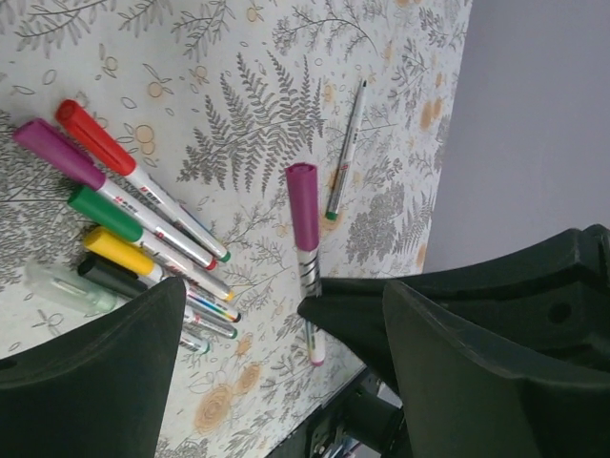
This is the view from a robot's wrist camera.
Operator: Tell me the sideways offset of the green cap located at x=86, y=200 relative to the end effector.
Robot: left by 9.3 cm
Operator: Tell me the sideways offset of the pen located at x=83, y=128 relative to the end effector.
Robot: left by 9.1 cm
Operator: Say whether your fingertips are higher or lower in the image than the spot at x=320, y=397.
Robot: higher
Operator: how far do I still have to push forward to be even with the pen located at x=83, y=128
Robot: approximately 7.0 cm
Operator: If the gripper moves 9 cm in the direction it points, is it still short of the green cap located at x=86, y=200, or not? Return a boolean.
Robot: false
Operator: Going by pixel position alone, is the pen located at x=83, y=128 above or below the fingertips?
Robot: above
